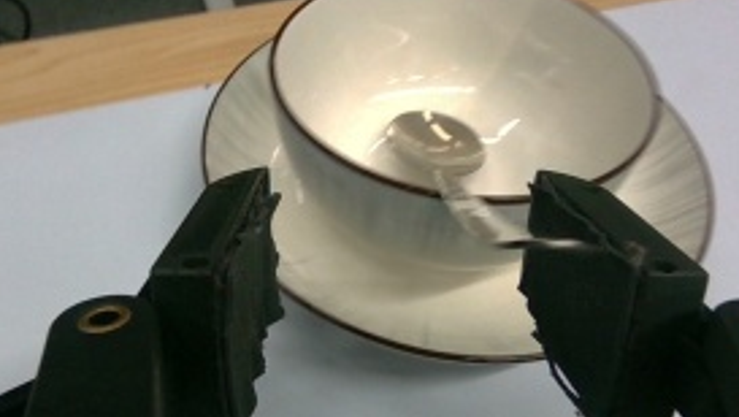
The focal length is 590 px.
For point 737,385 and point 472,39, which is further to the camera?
point 472,39

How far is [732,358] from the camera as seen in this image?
66mm

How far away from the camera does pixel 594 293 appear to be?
0.275 feet

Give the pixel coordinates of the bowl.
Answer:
(456, 96)

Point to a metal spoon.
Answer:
(442, 158)

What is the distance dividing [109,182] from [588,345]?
0.199 metres

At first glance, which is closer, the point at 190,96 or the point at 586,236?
the point at 586,236

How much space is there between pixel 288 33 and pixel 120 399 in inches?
5.72

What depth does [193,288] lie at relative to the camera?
7.3 centimetres

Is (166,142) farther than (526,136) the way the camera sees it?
Yes

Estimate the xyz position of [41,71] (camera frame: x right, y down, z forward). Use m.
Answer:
(-0.173, -0.072, 0.300)

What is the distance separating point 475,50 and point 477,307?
9.2 cm

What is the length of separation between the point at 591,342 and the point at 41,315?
0.176 metres

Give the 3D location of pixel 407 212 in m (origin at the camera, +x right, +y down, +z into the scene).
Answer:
(0.009, 0.001, 0.146)

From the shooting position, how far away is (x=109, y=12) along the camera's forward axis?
4.544ft

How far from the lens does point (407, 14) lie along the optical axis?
209mm

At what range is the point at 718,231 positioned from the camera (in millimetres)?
232

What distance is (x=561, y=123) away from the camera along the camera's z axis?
7.89 inches

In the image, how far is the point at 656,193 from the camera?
0.213 metres
